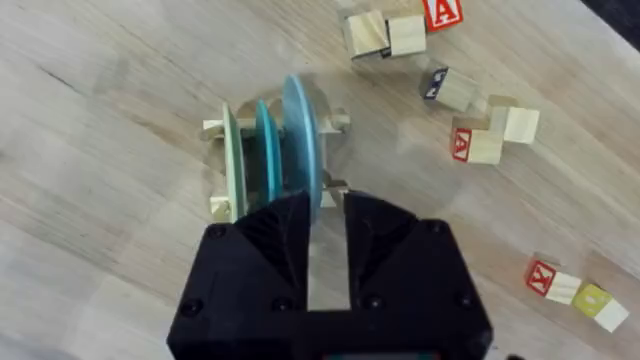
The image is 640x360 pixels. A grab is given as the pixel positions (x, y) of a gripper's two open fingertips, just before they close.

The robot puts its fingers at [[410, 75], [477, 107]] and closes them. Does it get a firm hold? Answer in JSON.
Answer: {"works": true}

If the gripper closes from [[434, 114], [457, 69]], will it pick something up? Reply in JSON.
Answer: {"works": true}

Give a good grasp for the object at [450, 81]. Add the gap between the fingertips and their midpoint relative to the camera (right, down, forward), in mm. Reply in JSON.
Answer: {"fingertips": [[429, 130], [461, 52]], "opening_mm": 75, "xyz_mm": [111, -76, 335]}

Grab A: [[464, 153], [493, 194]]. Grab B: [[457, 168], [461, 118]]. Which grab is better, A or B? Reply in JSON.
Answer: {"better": "B", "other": "finger_hits_object"}

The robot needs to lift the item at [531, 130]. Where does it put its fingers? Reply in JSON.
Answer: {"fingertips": [[483, 174], [500, 90]]}

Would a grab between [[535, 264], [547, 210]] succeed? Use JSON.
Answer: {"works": false, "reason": "finger_hits_object"}

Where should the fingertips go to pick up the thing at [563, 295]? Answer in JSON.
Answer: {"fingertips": [[530, 305], [558, 248]]}

